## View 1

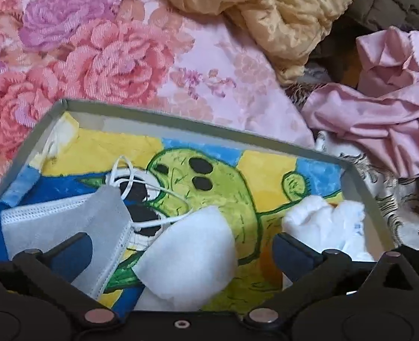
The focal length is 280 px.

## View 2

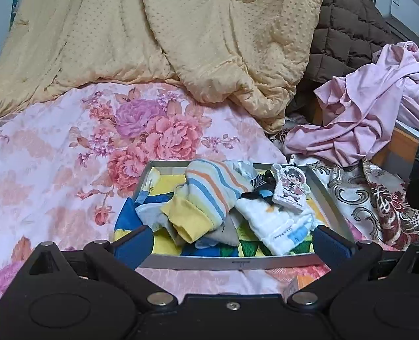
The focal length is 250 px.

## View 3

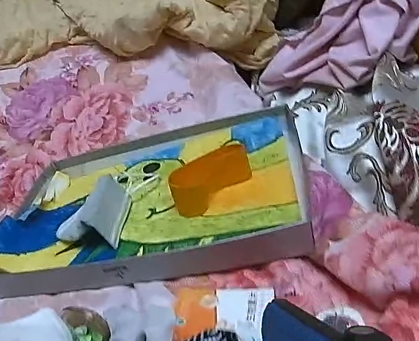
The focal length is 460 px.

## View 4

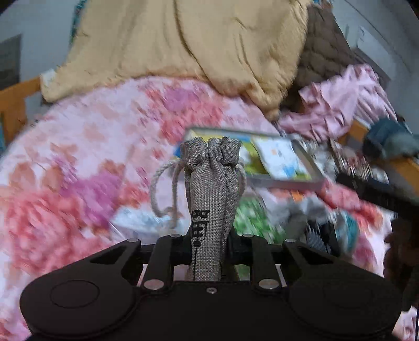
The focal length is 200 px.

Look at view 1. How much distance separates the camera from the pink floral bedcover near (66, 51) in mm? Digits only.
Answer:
298
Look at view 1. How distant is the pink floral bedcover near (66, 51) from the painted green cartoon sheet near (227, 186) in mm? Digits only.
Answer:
258
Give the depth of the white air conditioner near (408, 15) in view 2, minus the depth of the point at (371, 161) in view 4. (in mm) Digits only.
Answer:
534
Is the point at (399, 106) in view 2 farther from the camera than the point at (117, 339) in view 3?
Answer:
yes
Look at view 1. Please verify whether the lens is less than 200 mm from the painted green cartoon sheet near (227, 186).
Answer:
no
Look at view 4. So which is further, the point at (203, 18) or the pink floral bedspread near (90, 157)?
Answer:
point at (203, 18)
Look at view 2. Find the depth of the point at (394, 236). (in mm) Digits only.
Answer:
325
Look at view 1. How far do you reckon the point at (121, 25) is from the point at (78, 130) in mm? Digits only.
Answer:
185
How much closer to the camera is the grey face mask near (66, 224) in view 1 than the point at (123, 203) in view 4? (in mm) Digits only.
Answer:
154
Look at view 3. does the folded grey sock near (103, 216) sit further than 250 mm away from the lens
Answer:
yes
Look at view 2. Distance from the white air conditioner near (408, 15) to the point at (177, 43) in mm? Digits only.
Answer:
1560
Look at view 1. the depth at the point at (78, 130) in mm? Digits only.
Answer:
263
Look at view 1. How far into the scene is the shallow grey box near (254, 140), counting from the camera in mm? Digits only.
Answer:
311
